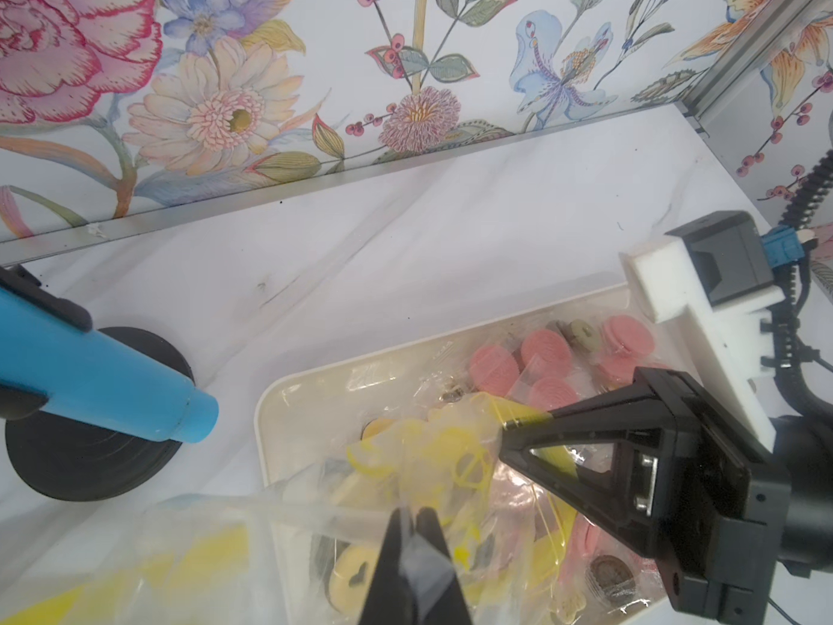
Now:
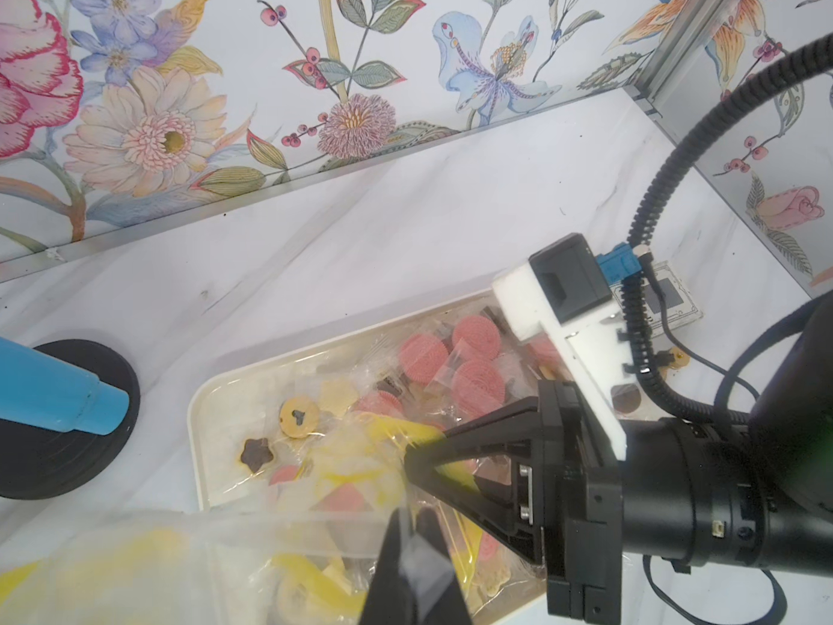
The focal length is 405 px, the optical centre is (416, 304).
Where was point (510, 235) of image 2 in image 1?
[570, 247]
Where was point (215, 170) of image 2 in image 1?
[273, 154]
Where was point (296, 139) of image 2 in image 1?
[360, 128]
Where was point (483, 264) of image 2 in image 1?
[544, 278]
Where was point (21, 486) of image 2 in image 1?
[72, 487]
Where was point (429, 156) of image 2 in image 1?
[488, 157]
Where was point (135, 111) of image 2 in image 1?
[208, 84]
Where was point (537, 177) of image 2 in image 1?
[595, 188]
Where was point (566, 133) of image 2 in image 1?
[621, 145]
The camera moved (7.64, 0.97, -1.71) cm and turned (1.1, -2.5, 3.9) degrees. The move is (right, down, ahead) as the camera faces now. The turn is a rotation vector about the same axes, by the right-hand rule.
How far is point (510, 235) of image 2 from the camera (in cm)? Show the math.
In image 1: (570, 247)
Lens distortion: small
With the camera's turn undone = (570, 247) rotated by (-1.1, 2.5, -3.9) degrees = (586, 243)
Shift in x = 586 - 510 = 76 px
Pixels from centre = 586 - 416 = 170 px
Depth = (focal length * move right - pixels from centre * move ahead) / shift = (405 * 7.64 - 170 * (-1.71)) / 76 = (3094.2 - (-290.7)) / 76 = 3384.9 / 76 = 44.5 cm
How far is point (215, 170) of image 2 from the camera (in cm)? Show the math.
In image 1: (273, 154)
Lens distortion: small, but non-square pixels can throw off triangulation
Estimated depth: about 40.6 cm
